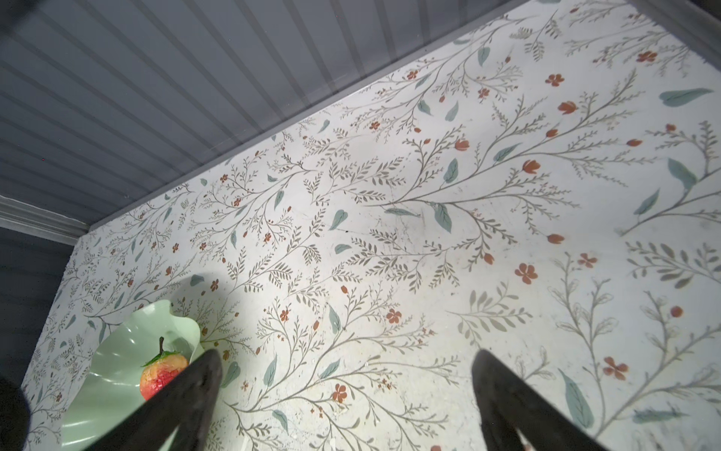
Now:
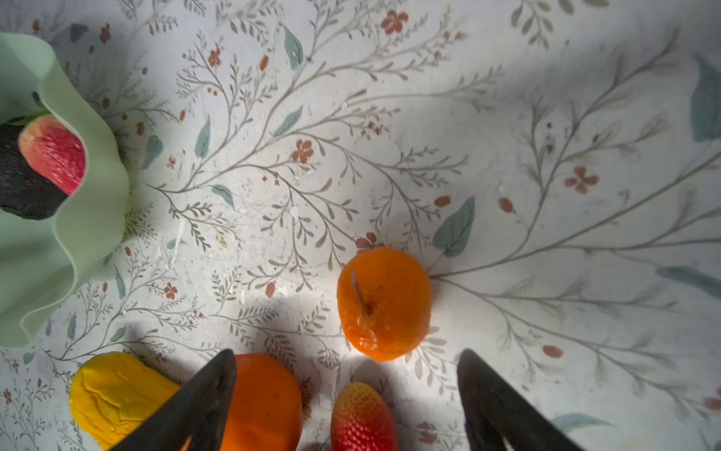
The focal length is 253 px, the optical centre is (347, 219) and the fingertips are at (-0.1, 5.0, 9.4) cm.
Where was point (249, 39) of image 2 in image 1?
[307, 308]
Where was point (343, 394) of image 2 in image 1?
out of view
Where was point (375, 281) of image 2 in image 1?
out of view
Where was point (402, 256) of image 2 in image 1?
out of view
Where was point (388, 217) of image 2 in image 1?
out of view
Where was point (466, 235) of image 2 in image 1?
out of view
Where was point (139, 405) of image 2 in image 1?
out of view
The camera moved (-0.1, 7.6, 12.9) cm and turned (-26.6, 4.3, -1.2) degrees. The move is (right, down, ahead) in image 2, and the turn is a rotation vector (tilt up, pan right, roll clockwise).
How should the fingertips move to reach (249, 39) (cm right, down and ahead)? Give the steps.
Match in image 1: (307, 308)
Lens distortion: small, but non-square pixels can throw off triangulation
Estimated depth ~ 18.4 cm
Right of the camera ~ -7.1 cm
Down from the camera ~ -12.3 cm
Offset = (right, down, depth) - fingertips = (-7.1, -12.3, 18.4) - (-0.1, 5.0, 9.4) = (-7.0, -17.3, 9.0) cm
Between the fingers? no
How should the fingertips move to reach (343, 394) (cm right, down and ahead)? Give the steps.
Match in image 1: out of view, so can't triangulate
Estimated depth ~ 14.6 cm
Right of the camera ~ -0.2 cm
Down from the camera ~ 9.5 cm
Offset = (right, down, depth) - fingertips = (-0.2, 9.5, 14.6) - (-0.1, 5.0, 9.4) = (-0.1, 4.5, 5.2) cm
Between the fingers? no
